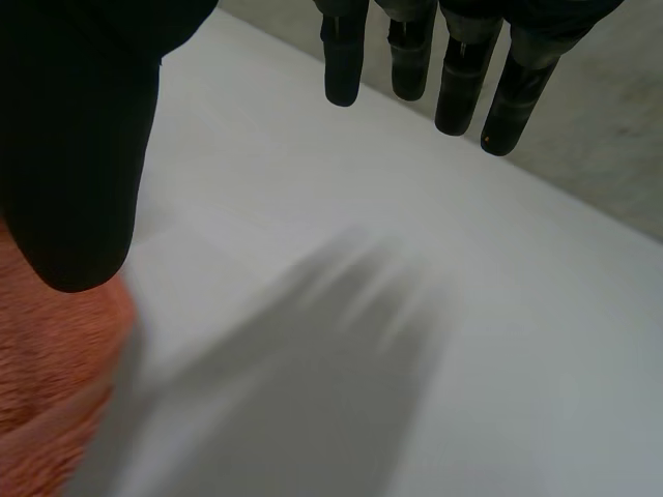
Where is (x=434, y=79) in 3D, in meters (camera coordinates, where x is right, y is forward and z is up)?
(0.172, 0.654, 0.267)

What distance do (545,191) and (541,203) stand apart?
68 mm

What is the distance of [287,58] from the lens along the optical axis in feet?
2.170

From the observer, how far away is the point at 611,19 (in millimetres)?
522

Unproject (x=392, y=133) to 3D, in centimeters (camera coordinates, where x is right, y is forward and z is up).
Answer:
(8.1, 51.7, 14.2)

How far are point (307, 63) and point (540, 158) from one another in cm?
40.0

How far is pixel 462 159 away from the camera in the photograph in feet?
1.727

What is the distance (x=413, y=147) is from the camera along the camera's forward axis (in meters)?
0.497

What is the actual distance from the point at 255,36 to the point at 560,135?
1.720ft

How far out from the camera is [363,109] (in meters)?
0.568

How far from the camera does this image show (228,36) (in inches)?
25.58

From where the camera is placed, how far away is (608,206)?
23.46 inches

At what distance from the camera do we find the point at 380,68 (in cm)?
69.6

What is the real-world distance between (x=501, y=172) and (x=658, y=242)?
25.2cm

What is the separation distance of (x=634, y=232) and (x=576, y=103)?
201 mm

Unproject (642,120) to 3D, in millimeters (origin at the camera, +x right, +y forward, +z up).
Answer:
(422, 541, 167)

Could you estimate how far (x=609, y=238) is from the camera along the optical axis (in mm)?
499
